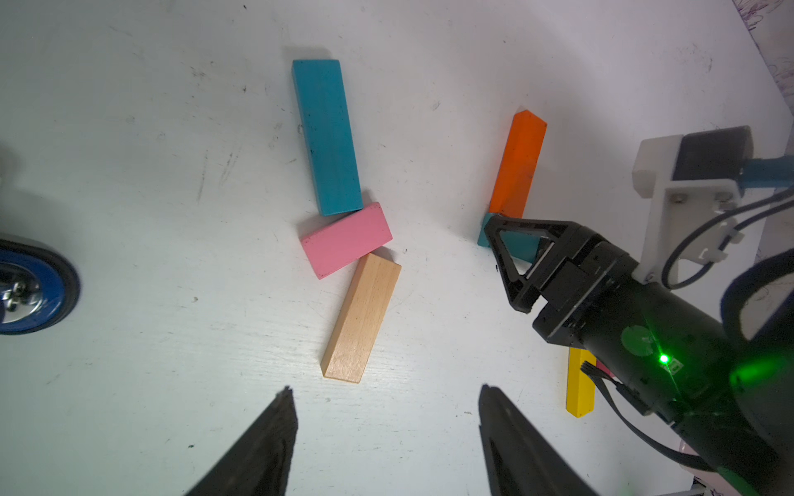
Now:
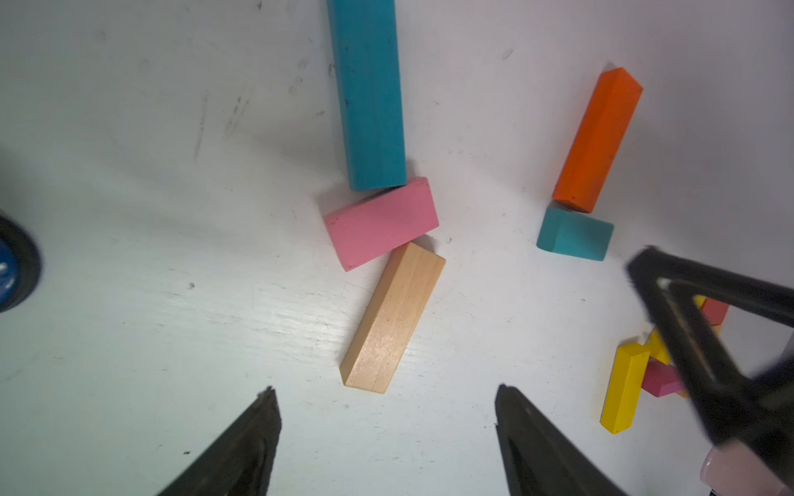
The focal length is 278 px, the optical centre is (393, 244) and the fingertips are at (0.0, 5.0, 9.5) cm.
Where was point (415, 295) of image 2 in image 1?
[378, 296]
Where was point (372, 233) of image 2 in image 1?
[339, 248]
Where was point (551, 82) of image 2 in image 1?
[474, 124]
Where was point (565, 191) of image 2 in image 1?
[497, 205]
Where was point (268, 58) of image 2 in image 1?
[252, 125]
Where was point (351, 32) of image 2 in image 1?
[312, 103]
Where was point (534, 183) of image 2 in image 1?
[471, 201]
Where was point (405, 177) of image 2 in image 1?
[361, 202]
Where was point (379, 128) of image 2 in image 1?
[338, 168]
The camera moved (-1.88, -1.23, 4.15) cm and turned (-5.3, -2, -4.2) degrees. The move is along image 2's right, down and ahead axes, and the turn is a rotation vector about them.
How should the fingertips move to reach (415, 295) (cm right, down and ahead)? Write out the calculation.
Same point in image 1: (378, 296)
Lens distortion: small
With the camera's turn undone = (378, 296) rotated by (5.3, 2, 4.2) degrees = (385, 269)
Disparity in x = 385 − 415 = -30 px
Pixels from centre = 385 − 393 = -8 px
Depth = (focal length × move right − pixels from centre × move ahead) / disparity = (278 × (-1.88) − (-8) × 4.15) / (-30) = (-522.64 − (-33.2)) / (-30) = -489.44 / (-30) = 16.3 cm
Right of the camera ≈ 1.3 cm
Down from the camera ≈ 2.8 cm
Offset = (right, down, depth) − fingertips = (1.3, 2.8, 16.3) − (0.0, 5.0, 9.5) = (1.3, -2.2, 6.8) cm
Is that point where the fingertips would close? no
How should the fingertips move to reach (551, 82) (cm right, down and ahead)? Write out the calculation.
Same point in image 1: (474, 124)
Lens distortion: small
With the camera's turn undone = (474, 124) rotated by (5.3, 2, 4.2) degrees = (499, 98)
Disparity in x = 499 − 551 = -52 px
Pixels from centre = 499 − 393 = 106 px
Depth = (focal length × move right − pixels from centre × move ahead) / disparity = (278 × (-1.88) − 106 × 4.15) / (-52) = (-522.64 − 439.9) / (-52) = -962.54 / (-52) = 18.5 cm
Right of the camera ≈ 10.5 cm
Down from the camera ≈ -10.1 cm
Offset = (right, down, depth) − fingertips = (10.5, -10.1, 18.5) − (0.0, 5.0, 9.5) = (10.5, -15.1, 9.0) cm
Is that point where the fingertips would close? no
